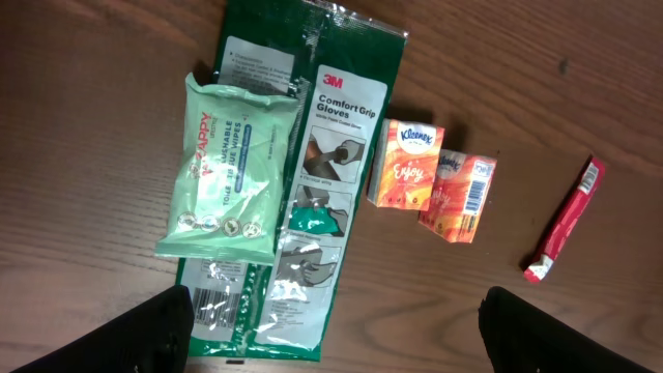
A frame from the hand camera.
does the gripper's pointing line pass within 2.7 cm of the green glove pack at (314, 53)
no

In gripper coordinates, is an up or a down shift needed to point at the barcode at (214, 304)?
down

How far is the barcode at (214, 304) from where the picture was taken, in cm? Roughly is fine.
27

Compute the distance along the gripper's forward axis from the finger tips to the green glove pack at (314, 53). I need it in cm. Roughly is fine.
20

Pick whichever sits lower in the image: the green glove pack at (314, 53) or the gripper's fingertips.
the gripper's fingertips

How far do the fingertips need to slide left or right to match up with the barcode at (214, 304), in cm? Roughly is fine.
10 to the left

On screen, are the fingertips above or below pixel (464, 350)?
above

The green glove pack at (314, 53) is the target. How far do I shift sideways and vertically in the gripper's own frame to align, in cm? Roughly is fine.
2 to the left, 5 up

